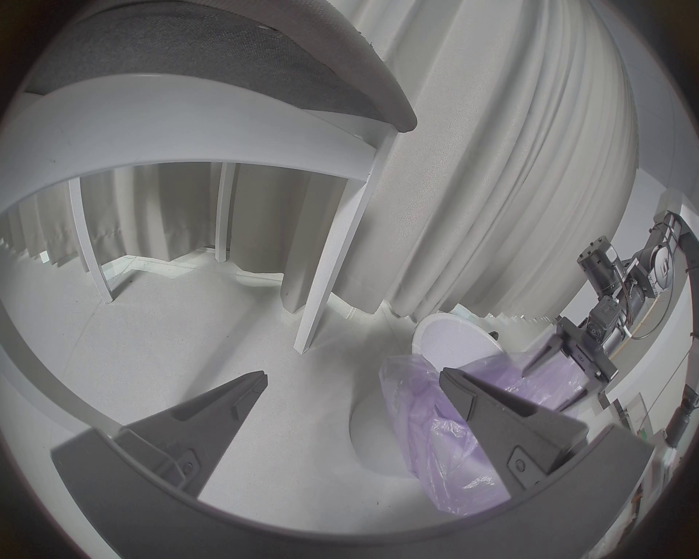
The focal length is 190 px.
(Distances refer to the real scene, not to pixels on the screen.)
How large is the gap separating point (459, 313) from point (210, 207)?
1.070 m

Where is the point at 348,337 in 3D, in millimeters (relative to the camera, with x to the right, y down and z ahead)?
(0, 150, 480)

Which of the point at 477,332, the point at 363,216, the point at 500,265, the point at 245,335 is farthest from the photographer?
the point at 500,265

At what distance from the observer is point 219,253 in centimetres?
48.7

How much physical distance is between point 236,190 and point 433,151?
46.4cm

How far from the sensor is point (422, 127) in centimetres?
30.9

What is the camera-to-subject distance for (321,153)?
0.397 ft

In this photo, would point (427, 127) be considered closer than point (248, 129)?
No

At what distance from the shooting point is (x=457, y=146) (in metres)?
0.297

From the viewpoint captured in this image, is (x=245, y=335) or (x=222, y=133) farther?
(x=245, y=335)

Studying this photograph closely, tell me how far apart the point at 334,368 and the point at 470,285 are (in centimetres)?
64.7

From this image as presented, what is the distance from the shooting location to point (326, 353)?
1.366ft

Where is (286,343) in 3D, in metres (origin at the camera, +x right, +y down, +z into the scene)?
(-0.139, 0.142, 0.398)

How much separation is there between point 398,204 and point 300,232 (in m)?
0.222

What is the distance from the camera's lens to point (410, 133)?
32.4 cm

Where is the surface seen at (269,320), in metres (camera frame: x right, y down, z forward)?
(-0.191, 0.098, 0.428)

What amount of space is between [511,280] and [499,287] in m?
0.069

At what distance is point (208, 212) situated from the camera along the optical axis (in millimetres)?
444

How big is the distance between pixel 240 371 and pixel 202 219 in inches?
16.55

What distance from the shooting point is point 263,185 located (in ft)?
1.205

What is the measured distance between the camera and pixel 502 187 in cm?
34.6

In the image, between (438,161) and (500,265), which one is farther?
(500,265)

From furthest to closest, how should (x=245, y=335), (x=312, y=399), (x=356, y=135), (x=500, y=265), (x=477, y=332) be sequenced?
(x=500, y=265) → (x=245, y=335) → (x=312, y=399) → (x=477, y=332) → (x=356, y=135)
